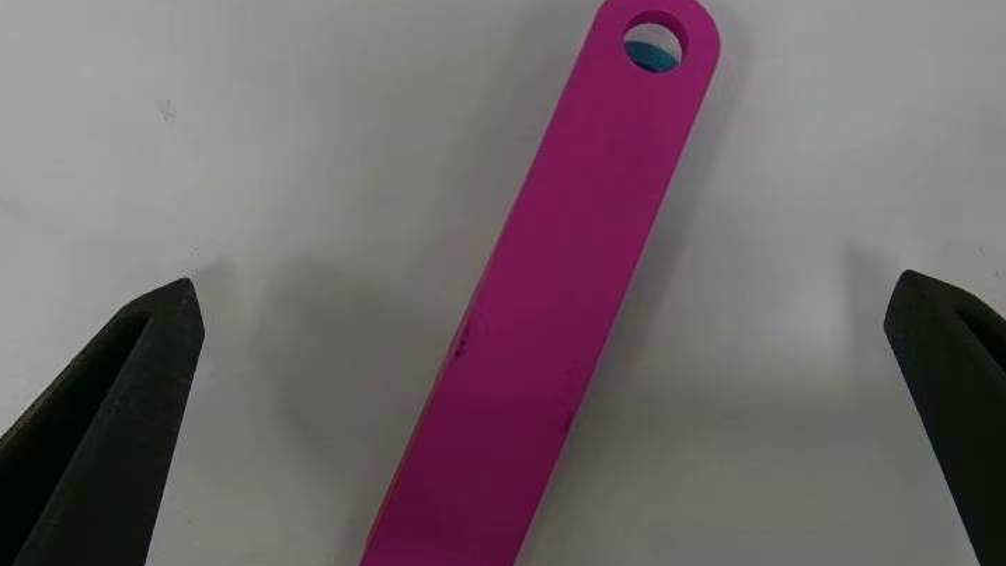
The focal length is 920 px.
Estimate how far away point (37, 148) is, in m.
0.15
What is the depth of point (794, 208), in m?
0.15
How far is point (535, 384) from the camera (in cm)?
13.2
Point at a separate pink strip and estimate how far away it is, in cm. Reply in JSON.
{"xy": [505, 407], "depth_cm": 13.1}
